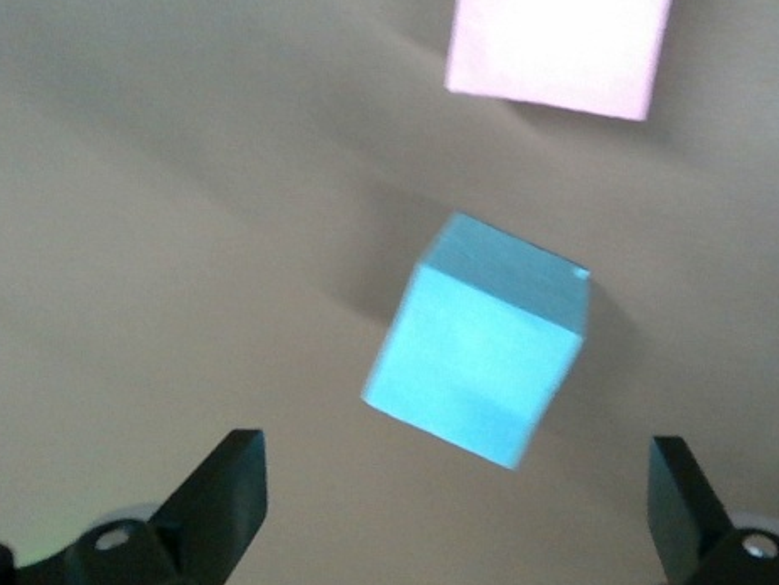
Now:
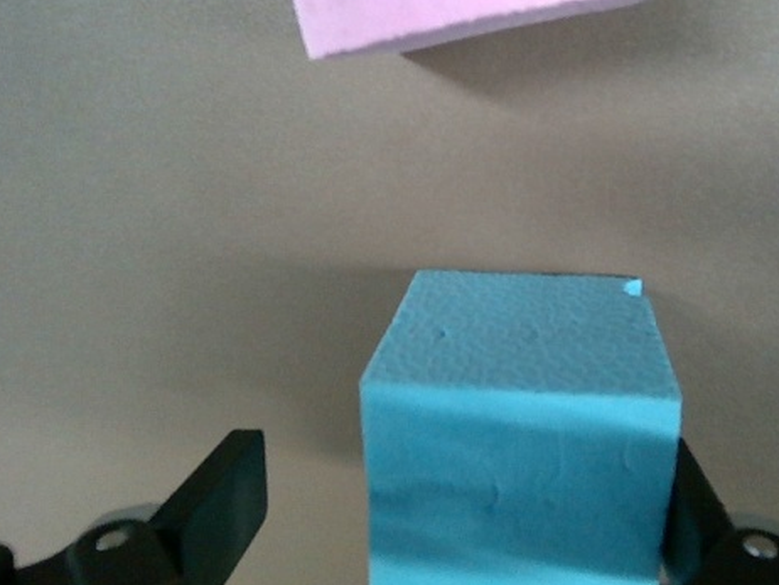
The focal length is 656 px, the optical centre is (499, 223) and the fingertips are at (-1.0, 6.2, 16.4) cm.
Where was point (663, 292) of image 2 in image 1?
[601, 284]
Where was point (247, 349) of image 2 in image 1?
[349, 223]
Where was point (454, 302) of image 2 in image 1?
[476, 240]
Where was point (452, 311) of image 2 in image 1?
[474, 244]
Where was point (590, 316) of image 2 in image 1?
[551, 278]
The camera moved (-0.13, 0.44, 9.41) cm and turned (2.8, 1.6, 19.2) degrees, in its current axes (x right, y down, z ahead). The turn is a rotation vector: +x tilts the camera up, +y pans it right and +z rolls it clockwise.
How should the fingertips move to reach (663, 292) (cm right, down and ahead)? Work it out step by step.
In image 1: (601, 284)
Lens distortion: small
Without the rotation = (601, 284) rotated by (-2.8, -1.6, -19.2) degrees = (603, 282)
Parallax in x = 603 − 663 = -60 px
Pixels from centre = 603 − 499 = 104 px
Depth = (focal length × move right − pixels from centre × move ahead) ÷ parallax = (656 × (-0.13) − 104 × 9.41) ÷ (-60) = (-85.28 − 978.64) ÷ (-60) = -1063.92 ÷ (-60) = 17.7 cm
Right of the camera = (x − centre x) × depth ÷ focal length = (663 − 499) × 17.7 ÷ 656 = 4.4 cm
Down from the camera = (y − centre y) × depth ÷ focal length = (292 − 223) × 17.7 ÷ 656 = 1.9 cm
From the fingertips = (right, down, depth) − fingertips = (4.4, 1.9, 17.7) − (-1.0, 6.2, 16.4) = (5.4, -4.3, 1.3) cm
Is that point where the fingertips would close? no
